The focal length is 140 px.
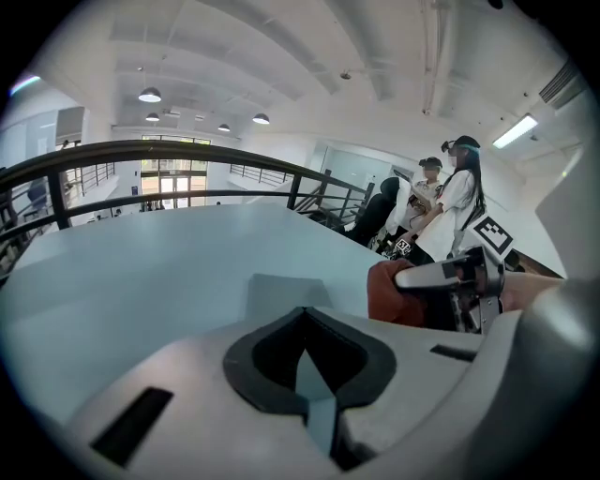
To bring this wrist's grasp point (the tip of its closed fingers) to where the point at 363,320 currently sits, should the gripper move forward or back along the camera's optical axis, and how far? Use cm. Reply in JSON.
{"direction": "back", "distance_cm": 3.2}

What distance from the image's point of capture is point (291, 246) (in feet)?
1.46

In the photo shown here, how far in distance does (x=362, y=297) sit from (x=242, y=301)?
259mm

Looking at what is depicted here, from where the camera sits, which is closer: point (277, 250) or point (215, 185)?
point (277, 250)

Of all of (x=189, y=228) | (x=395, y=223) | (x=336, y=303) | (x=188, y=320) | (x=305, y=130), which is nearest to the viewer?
(x=188, y=320)

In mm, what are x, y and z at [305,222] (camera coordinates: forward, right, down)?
(700, 23, -74)

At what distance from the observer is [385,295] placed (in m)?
0.15

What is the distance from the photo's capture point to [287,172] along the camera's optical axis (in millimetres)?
1006

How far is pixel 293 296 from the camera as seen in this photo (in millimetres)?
262

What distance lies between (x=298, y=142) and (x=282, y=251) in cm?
471.8

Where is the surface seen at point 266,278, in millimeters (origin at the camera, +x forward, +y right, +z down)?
(287, -71, 88)

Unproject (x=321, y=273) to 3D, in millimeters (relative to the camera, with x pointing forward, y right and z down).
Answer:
(352, 53, 92)

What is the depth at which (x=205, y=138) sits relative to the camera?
14.192 ft

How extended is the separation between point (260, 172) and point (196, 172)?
9.825ft

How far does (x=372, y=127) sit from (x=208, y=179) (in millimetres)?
6429

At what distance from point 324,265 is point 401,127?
4.10 meters

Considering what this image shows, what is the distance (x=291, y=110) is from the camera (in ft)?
11.89

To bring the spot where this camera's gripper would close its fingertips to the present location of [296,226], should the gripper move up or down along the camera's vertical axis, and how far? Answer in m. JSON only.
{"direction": "up", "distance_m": 0.102}

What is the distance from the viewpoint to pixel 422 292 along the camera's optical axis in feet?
0.41

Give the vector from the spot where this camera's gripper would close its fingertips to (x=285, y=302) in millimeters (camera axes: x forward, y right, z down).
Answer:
(135, -35, 66)

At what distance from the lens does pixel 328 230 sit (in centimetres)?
69.7

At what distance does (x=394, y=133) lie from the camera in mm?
2565

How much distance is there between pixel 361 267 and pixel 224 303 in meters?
0.39

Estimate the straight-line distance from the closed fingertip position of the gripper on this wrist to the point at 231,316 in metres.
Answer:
0.16

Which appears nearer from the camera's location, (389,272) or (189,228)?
(389,272)

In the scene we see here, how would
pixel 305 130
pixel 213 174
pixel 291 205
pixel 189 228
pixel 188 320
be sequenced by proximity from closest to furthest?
1. pixel 188 320
2. pixel 189 228
3. pixel 291 205
4. pixel 305 130
5. pixel 213 174

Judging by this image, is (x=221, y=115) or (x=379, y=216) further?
(x=221, y=115)
